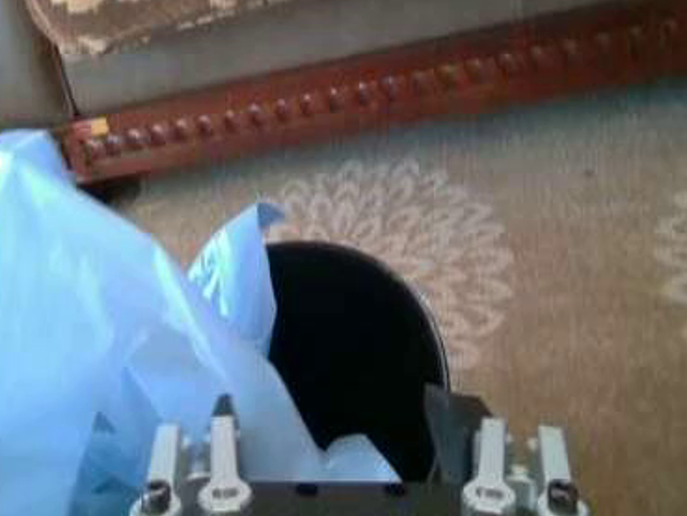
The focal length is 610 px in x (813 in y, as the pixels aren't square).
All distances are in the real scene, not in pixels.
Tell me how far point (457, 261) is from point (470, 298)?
57mm

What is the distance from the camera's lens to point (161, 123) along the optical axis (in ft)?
2.934

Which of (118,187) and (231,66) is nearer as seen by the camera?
(231,66)

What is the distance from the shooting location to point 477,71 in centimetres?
81.7

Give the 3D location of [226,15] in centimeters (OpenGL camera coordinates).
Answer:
(-14.9, 23.0, -74.5)

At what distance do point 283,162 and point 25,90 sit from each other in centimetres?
41.5

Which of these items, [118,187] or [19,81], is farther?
[118,187]

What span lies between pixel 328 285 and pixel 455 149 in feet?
1.903

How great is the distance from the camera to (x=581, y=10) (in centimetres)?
78.7

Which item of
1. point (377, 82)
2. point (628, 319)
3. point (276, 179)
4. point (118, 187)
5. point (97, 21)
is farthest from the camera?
point (118, 187)

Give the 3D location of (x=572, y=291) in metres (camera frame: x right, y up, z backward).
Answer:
(0.259, -0.027, -0.706)

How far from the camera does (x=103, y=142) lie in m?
0.916

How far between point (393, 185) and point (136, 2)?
16.24 inches

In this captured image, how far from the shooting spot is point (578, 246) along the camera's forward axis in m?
0.752

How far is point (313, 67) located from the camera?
849 millimetres

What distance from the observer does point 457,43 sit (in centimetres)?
81.2

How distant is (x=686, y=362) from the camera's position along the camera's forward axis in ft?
2.018

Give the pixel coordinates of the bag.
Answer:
(58, 373)
